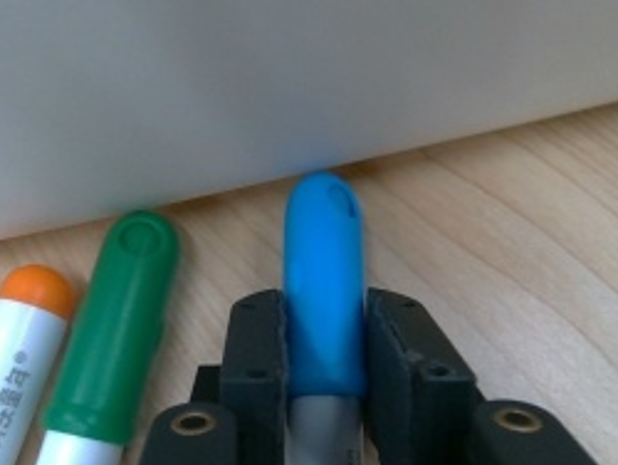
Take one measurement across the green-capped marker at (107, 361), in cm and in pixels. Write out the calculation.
Physical size ≈ 1.6 cm
Edges: (68, 349), (148, 375)
Apparent size = √((148 - 68)² + (375 - 349)²) = 84 px
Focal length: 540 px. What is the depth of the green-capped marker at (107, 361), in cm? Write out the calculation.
Depth = focal length × physical size / apparent size = 540 × 1.6 / 84 = 10.3 cm
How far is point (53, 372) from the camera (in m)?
0.111
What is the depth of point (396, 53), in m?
0.087
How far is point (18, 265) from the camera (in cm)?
12.3
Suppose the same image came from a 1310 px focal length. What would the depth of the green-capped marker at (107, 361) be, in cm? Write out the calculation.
Depth = focal length × physical size / apparent size = 1310 × 1.6 / 84 = 25.0 cm
